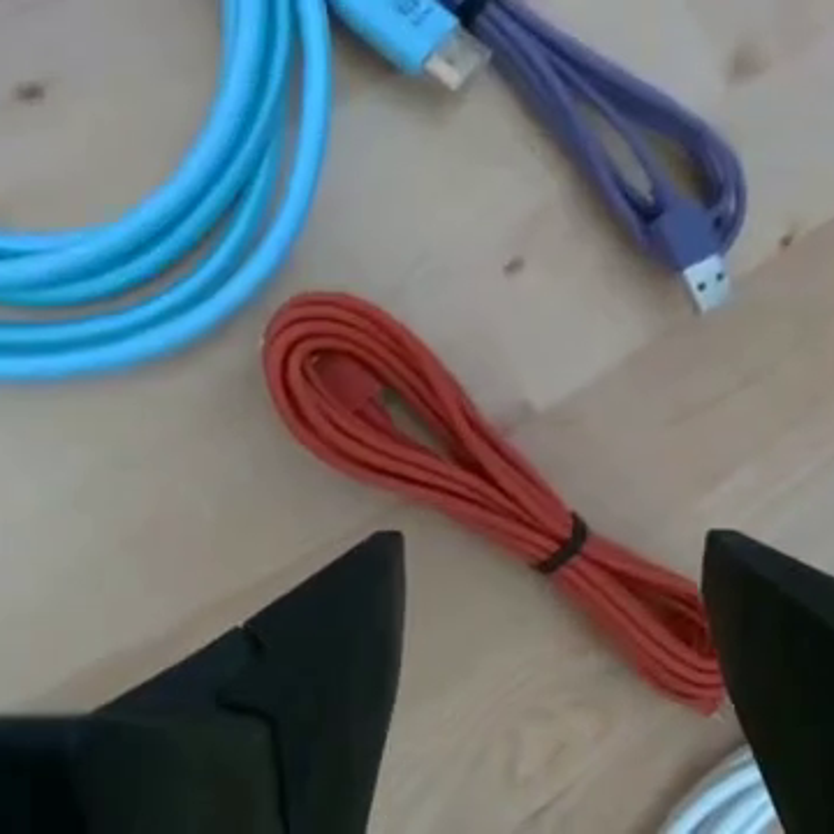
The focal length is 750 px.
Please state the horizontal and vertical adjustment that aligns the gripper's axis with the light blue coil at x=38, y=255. Left 10.4 centimetres, then up 3.5 centimetres.
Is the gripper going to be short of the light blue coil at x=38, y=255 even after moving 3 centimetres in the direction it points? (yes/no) Yes.
